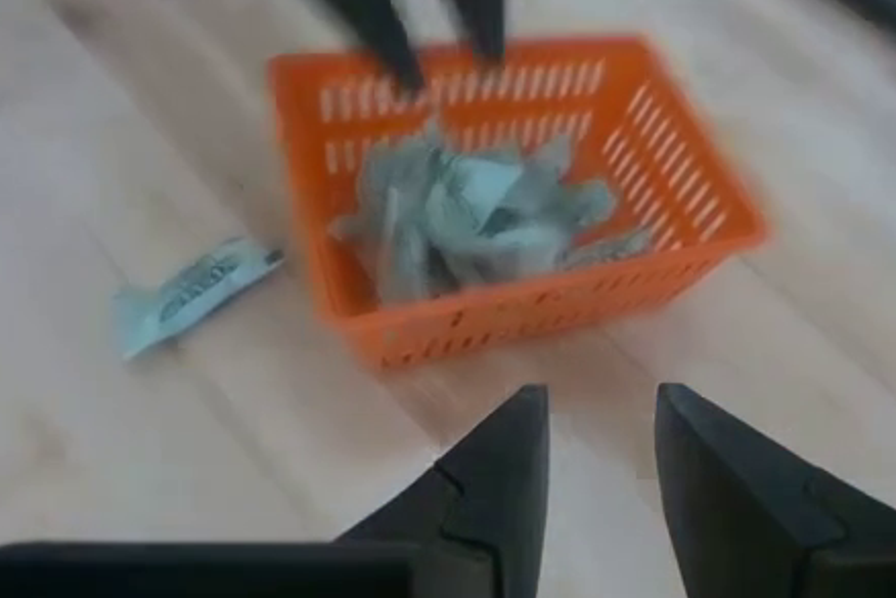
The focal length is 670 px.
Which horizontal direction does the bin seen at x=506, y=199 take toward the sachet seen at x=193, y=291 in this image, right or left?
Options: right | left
left
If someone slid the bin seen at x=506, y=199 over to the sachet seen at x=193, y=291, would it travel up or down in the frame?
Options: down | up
down
